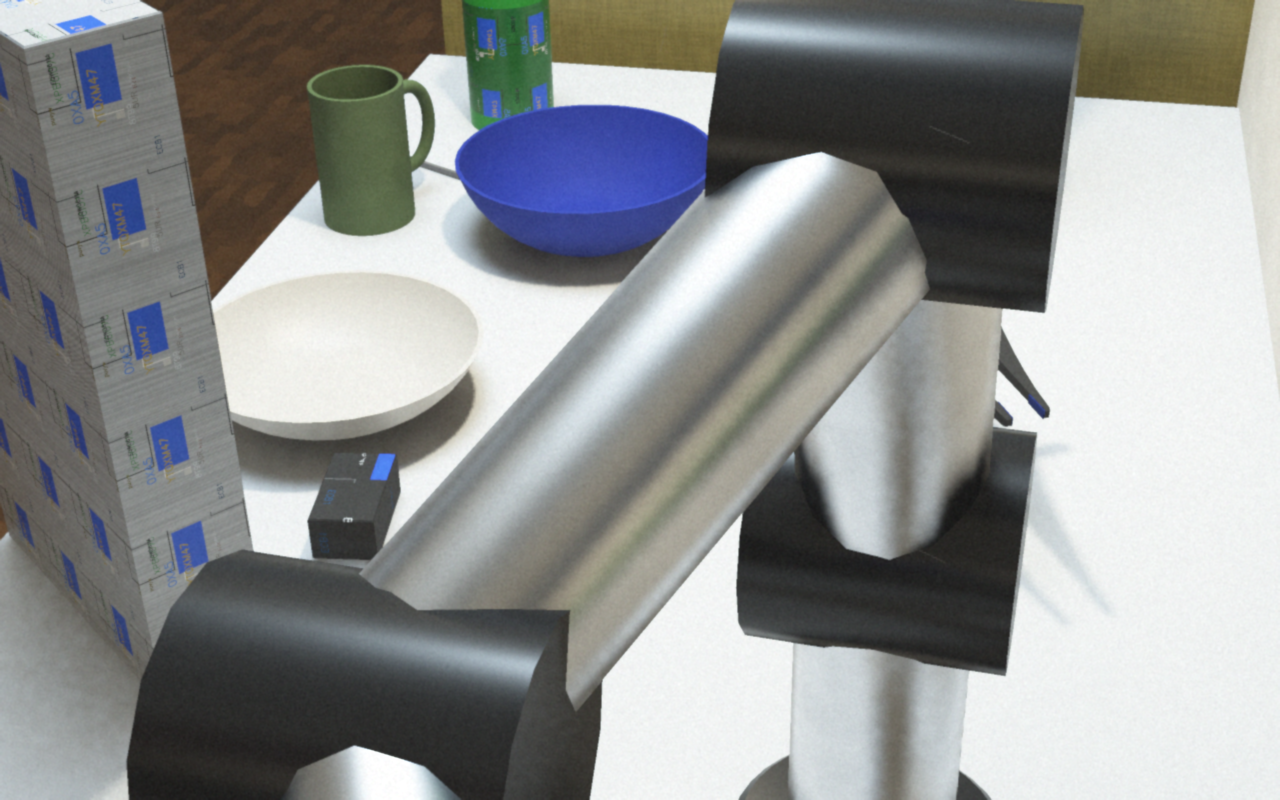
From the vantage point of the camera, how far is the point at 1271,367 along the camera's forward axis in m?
1.085

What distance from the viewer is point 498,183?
4.174ft

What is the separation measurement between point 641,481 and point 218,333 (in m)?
0.691

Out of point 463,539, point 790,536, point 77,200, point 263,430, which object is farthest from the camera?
point 263,430

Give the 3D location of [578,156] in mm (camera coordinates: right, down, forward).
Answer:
(-45, -179, 1307)

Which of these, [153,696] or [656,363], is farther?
[656,363]

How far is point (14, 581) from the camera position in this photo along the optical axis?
0.930m

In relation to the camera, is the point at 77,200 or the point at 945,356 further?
the point at 77,200

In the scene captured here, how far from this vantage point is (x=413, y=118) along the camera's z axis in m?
1.438

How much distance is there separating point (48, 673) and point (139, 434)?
16.9cm

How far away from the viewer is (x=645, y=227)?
1181 millimetres

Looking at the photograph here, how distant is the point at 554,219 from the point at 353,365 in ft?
0.545

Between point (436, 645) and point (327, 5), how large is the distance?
3633 millimetres

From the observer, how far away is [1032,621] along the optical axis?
34.84 inches

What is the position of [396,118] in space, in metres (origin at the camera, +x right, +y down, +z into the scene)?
(-0.169, -0.195, 1.231)

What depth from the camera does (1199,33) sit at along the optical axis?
147.0cm

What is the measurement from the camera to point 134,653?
850 mm
